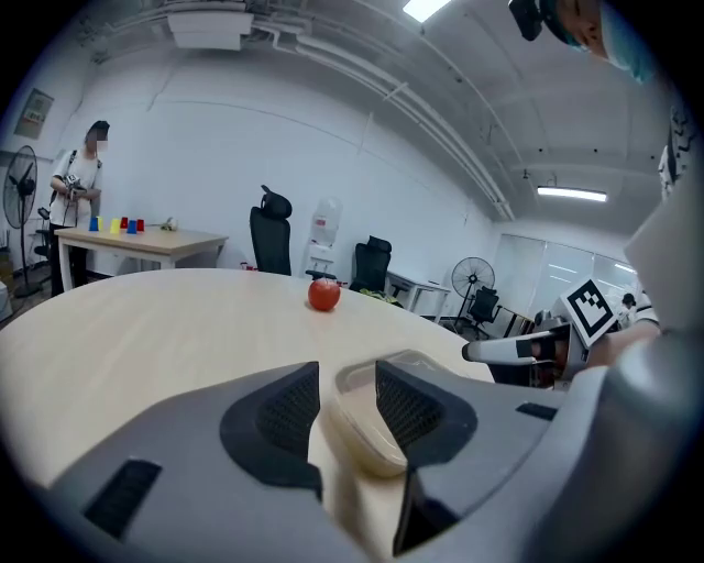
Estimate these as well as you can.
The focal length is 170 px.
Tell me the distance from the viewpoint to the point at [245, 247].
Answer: roughly 156.8 cm
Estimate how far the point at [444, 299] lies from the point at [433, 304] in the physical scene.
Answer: roughly 78.4 cm
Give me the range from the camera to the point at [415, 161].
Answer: roughly 210.9 cm
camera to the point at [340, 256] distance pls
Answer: roughly 205.3 cm
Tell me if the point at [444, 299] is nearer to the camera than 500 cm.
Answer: yes
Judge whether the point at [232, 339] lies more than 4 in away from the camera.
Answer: yes
